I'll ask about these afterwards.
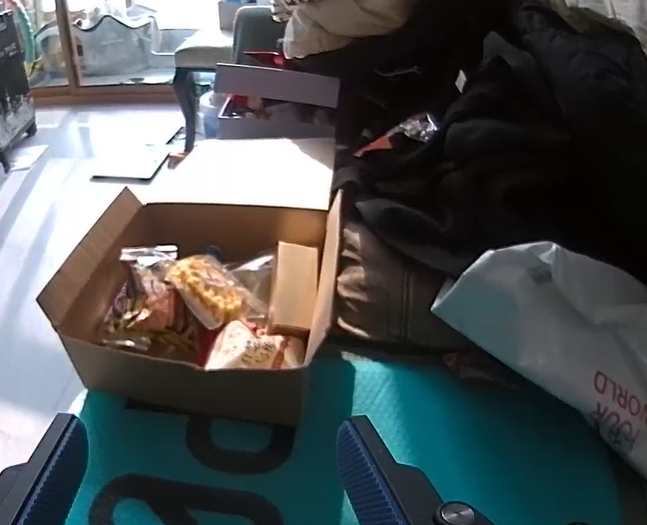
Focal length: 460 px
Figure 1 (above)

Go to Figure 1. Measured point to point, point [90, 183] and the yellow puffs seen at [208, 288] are 1.26 m apart.
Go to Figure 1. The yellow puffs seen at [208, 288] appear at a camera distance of 0.44 m.
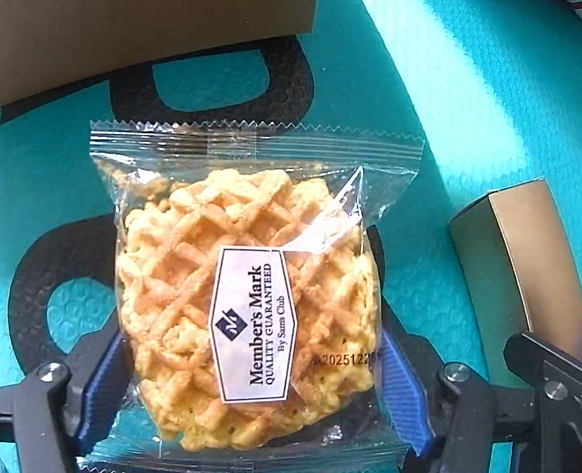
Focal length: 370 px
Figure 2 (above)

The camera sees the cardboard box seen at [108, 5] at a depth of 0.11 m.
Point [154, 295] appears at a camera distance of 0.09 m.
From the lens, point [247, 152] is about 0.11 m away.
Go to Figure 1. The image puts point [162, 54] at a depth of 2.45 m.
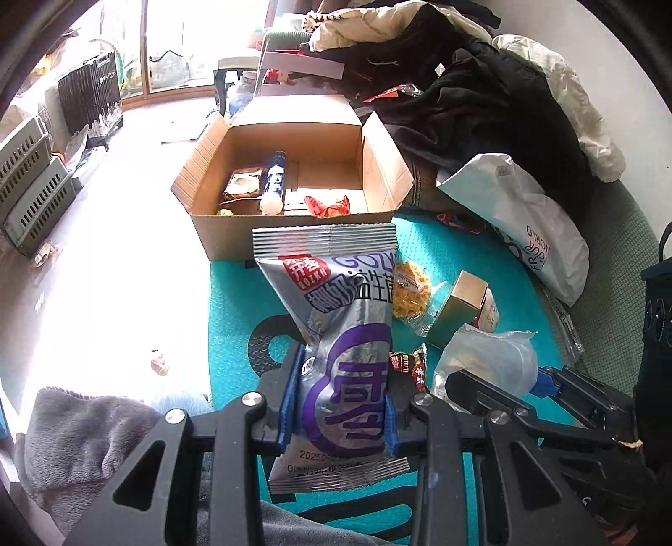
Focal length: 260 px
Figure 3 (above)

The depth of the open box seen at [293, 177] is 0.41 m.
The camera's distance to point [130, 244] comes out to 0.71 m.
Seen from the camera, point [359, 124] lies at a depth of 0.39 m.
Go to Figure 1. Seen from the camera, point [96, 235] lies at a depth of 0.45 m.
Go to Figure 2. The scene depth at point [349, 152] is 0.12 m.
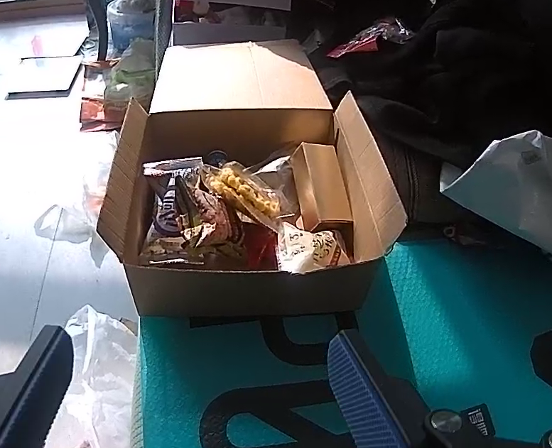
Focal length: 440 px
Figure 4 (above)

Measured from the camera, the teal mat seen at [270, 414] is 0.37 m away.
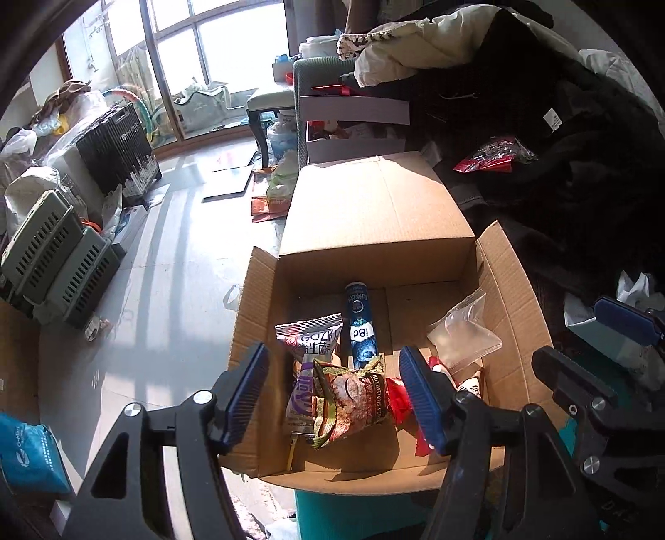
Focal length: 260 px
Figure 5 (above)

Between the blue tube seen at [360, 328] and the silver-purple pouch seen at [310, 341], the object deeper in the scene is the blue tube.
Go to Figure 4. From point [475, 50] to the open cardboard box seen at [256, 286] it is 0.39 m.
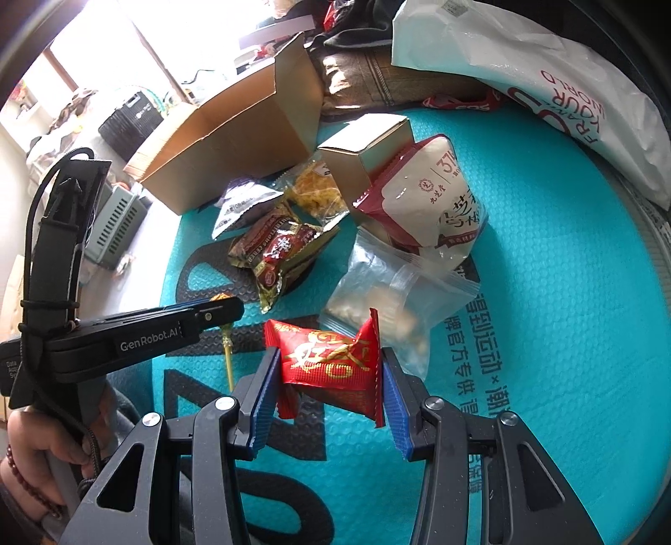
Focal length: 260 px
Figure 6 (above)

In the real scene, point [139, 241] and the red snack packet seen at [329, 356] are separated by 1.48 m, point to point.
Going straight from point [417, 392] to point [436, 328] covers 0.09 m.
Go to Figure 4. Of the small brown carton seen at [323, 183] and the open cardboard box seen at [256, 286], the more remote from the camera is the small brown carton.
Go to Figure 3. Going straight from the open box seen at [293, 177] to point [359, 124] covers 0.15 m.
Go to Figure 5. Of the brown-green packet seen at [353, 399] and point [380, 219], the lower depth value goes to the brown-green packet seen at [353, 399].
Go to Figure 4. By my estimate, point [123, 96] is 1.22 m from the camera.
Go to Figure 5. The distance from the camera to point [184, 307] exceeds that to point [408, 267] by 0.51 m.
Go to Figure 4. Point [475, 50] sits 0.47 m from the camera.
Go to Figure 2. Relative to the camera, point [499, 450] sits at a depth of 0.15 m.
